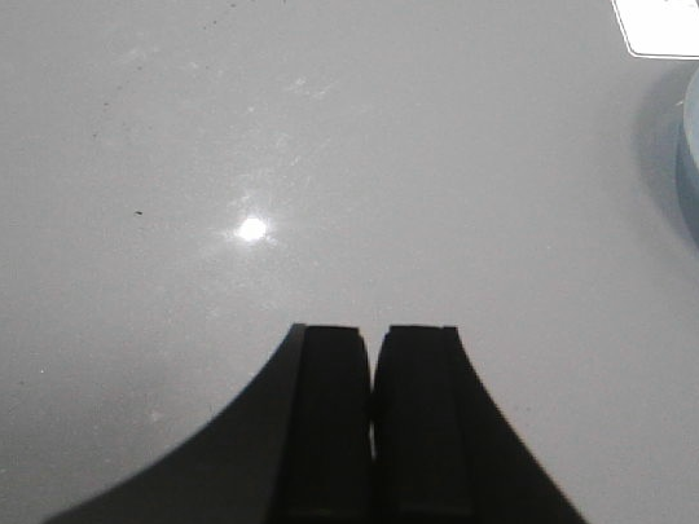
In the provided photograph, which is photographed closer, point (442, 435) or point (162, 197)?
point (442, 435)

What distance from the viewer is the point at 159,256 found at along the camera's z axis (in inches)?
11.46

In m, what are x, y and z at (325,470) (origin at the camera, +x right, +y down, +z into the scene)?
(-0.003, 0.025, 0.079)

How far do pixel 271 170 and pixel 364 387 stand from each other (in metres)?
0.23

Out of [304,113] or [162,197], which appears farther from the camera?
[304,113]

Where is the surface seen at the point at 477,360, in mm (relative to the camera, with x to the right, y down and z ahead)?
(56, 43, 278)

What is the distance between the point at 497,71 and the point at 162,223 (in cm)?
20.7

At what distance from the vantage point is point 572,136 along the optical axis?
0.34m

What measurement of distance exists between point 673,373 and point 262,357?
181mm

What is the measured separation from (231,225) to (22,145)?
11.1cm

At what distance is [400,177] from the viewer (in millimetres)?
322

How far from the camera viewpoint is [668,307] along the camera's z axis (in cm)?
29.7

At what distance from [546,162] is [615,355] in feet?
0.35

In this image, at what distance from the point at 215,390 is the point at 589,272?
181 millimetres

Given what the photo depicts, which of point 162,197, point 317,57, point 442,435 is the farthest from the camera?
point 317,57

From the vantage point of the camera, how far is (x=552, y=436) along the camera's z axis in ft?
0.87

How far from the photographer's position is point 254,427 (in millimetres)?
84

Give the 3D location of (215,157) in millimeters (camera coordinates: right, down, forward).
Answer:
(-67, -53, 320)

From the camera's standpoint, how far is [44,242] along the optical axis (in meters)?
0.29

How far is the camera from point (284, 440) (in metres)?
0.08

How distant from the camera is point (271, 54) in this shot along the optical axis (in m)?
0.36

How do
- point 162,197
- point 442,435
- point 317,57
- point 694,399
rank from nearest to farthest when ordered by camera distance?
1. point 442,435
2. point 694,399
3. point 162,197
4. point 317,57

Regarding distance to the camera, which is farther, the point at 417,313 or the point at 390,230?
the point at 390,230
